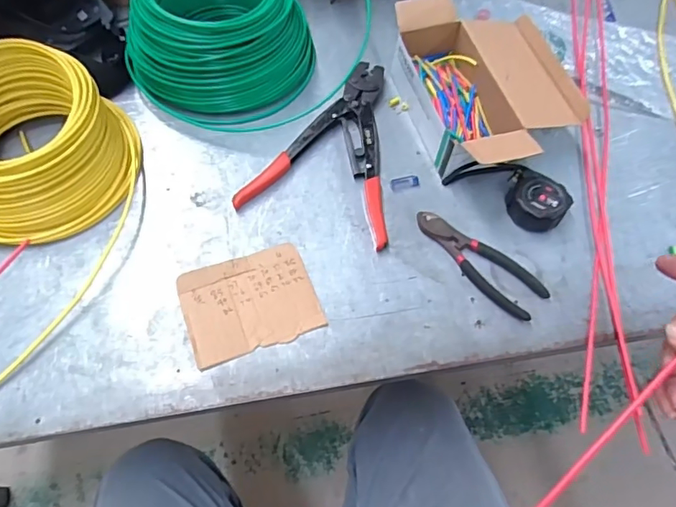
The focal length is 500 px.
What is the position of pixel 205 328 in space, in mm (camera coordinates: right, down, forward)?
(-132, 75, 501)

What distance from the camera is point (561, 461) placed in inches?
40.93

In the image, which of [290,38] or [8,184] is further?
[290,38]

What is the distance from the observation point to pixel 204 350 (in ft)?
1.610

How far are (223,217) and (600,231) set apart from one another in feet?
1.397

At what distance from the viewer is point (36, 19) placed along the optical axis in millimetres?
618

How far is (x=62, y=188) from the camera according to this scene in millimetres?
526

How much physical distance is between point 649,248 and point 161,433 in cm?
92.1

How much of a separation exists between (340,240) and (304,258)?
0.152ft

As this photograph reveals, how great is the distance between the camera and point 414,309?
1.707ft

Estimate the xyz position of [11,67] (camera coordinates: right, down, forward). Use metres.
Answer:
(-0.364, -0.207, 0.557)

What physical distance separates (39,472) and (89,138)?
2.582 ft

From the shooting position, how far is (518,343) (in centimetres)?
51.1

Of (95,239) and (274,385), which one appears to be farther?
(95,239)

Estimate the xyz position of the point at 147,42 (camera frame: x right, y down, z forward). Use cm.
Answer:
(-22.9, -25.4, 60.2)

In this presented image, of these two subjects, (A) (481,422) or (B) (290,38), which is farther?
(A) (481,422)

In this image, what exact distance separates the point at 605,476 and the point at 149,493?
0.892 metres

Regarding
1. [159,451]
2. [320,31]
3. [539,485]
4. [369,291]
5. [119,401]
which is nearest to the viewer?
[119,401]

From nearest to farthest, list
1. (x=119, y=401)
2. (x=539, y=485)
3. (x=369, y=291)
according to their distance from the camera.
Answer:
(x=119, y=401), (x=369, y=291), (x=539, y=485)

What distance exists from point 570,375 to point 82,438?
1021 mm

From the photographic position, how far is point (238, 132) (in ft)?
2.056

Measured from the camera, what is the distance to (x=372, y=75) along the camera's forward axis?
0.654 meters

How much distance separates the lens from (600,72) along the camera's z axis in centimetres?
68.3
